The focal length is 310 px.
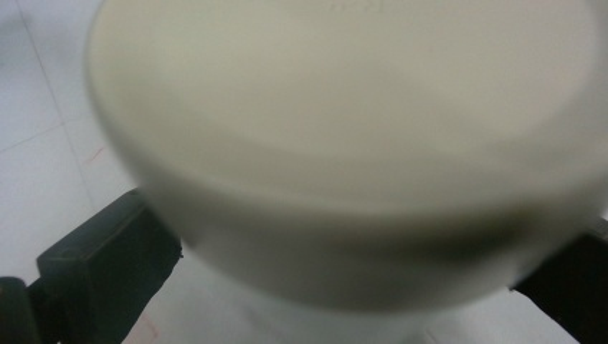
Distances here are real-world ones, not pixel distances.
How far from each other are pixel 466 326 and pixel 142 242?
11.3 cm

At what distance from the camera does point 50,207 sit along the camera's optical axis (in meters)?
0.158

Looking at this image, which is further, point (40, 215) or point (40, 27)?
point (40, 27)

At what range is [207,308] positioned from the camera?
0.408 ft

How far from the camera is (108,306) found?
0.197ft

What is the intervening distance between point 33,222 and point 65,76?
118 mm

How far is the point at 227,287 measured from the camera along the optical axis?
0.417ft

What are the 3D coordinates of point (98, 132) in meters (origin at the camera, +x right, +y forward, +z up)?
(-0.123, 0.185, 0.024)

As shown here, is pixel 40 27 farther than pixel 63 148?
Yes

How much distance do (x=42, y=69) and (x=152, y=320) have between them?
0.212 m

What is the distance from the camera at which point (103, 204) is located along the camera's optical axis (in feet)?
0.513

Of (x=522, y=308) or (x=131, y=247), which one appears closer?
(x=131, y=247)

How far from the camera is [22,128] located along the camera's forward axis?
19.2cm

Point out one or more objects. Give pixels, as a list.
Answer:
- blurred lid (344, 129)

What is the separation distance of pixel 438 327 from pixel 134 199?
10.9 cm

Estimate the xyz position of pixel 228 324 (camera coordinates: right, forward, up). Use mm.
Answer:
(-29, 120, -59)

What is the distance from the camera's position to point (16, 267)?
0.458 feet

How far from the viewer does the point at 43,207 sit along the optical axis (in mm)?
158
